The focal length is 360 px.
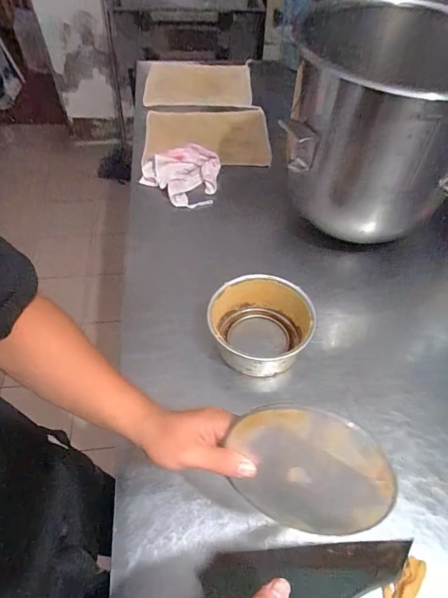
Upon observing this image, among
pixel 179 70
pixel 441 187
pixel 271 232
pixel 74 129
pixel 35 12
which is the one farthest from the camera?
pixel 74 129

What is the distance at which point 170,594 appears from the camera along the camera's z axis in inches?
14.28

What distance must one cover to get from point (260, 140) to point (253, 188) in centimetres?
24.1

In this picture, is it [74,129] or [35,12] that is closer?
[35,12]

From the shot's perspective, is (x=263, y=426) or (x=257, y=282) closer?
(x=263, y=426)

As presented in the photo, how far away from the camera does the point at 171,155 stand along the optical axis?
34.03 inches

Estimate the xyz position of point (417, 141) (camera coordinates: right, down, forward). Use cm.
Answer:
(26.5, -20.4, 53.9)

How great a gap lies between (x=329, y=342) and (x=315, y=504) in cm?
36.2

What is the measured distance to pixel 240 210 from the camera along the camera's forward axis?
822 millimetres

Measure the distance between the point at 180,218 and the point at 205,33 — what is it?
1.077 meters

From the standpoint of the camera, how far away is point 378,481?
23.1 centimetres

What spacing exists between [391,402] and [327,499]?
1.040 ft

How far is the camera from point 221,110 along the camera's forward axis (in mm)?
1074

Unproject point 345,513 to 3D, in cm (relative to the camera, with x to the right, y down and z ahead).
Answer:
(9.7, 17.1, 25.2)

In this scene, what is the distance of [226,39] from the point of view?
1.584m

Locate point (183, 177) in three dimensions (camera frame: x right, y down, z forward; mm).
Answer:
(-87, -250, 866)

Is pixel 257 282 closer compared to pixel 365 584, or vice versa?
pixel 365 584

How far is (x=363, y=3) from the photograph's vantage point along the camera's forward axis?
68.4 centimetres

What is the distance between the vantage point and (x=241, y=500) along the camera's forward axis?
42.1cm

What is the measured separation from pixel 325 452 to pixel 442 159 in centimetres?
49.0

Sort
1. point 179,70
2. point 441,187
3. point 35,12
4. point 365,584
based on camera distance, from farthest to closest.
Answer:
point 35,12
point 179,70
point 441,187
point 365,584

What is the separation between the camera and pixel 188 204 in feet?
2.715

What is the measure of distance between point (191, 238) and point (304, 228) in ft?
0.856
